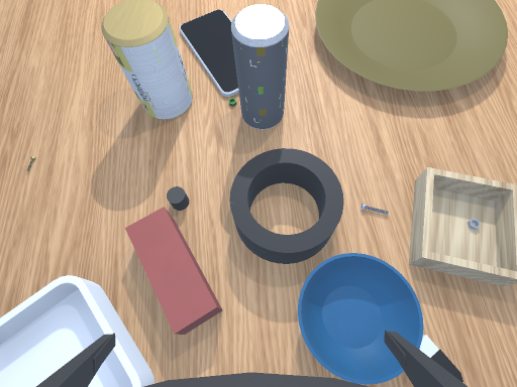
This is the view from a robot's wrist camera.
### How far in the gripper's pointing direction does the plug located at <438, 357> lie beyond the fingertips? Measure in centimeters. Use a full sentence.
Projected onto the approach axis, the distance from the fingertips to the plug located at <438, 357> comes to 16.5 centimeters.

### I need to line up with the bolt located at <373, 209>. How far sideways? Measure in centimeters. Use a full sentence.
Laterally, the bolt located at <373, 209> lies away from the gripper tips by 13.2 centimeters right.

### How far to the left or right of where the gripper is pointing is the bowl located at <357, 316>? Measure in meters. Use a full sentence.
The side-to-side move that centers the gripper on the bowl located at <357, 316> is 0.102 meters right.

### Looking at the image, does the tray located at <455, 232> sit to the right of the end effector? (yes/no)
Yes

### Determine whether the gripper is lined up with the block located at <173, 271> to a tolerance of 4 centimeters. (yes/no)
No

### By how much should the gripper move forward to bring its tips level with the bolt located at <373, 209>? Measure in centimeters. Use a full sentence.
The fingertips would draw even with the bolt located at <373, 209> after a forward move of 24.5 centimeters.

